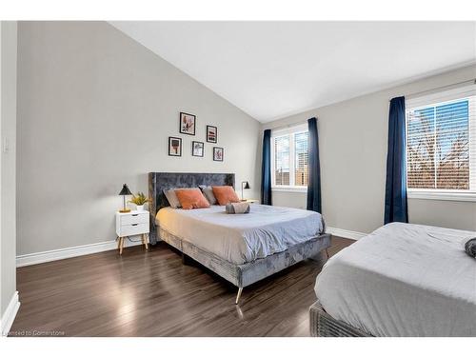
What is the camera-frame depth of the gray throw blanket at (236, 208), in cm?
290.2
